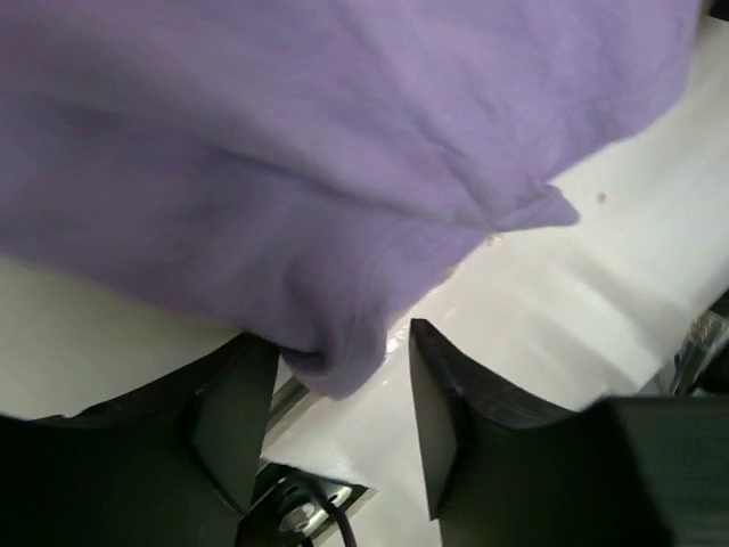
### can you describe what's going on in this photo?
a piece of purple fabric is lying over a pale, shiny surface, with a bunched-up bit of it hanging between two dark gripper fingers. some dark clutter and a cable show around the edges, and the picture is a bit blurry.

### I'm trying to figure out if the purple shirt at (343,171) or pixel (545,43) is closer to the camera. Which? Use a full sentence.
For the purple shirt at (343,171) versus pixel (545,43), closer to the camera is the purple shirt at (343,171).

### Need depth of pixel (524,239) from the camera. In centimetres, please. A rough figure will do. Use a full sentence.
The distance from the camera to pixel (524,239) is 20 centimetres.

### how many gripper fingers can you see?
there are two gripper fingers in view.

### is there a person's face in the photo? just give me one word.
no

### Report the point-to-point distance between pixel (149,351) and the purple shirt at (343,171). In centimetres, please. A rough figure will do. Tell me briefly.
Straight-line distance, pixel (149,351) to the purple shirt at (343,171): 7 centimetres.

